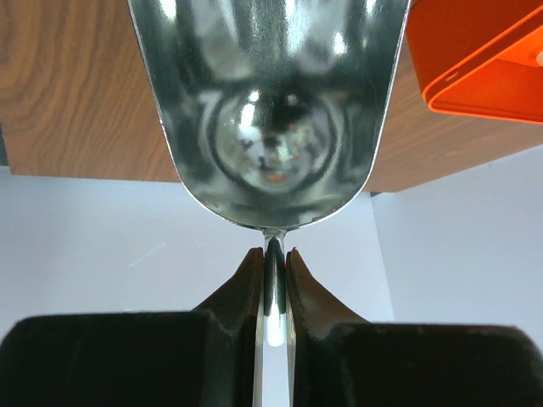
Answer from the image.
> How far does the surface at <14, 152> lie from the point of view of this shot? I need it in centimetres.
31.5
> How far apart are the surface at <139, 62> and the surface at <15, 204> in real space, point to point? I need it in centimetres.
31.6
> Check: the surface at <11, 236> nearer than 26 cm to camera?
no
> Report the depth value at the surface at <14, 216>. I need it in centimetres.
40.6
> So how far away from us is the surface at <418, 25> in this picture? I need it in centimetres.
19.9
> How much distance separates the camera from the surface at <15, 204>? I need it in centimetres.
40.9
